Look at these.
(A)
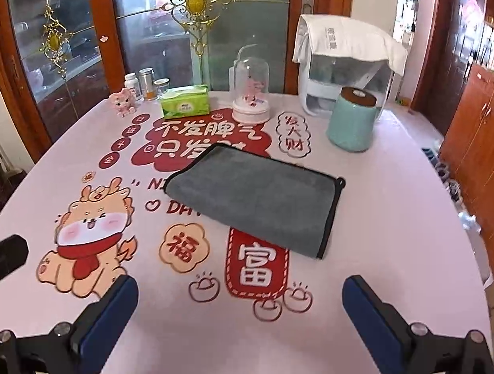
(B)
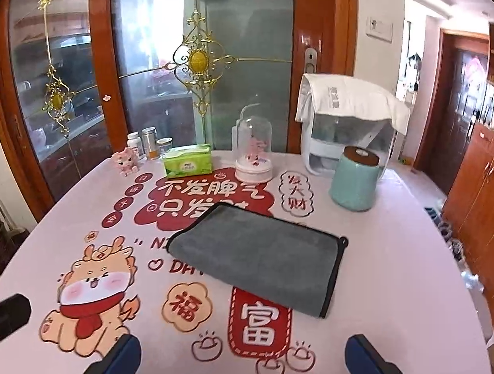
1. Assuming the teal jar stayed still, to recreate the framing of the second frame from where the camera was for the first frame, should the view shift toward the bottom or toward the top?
toward the top
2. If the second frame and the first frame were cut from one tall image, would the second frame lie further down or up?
up
